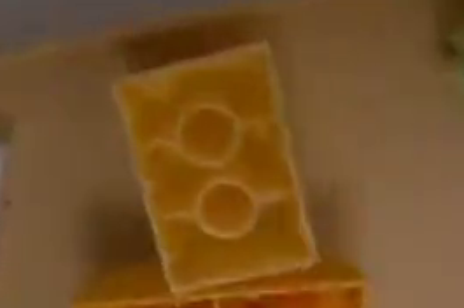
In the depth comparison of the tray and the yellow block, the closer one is the yellow block.
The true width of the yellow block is 3 centimetres.
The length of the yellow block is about 5 centimetres.
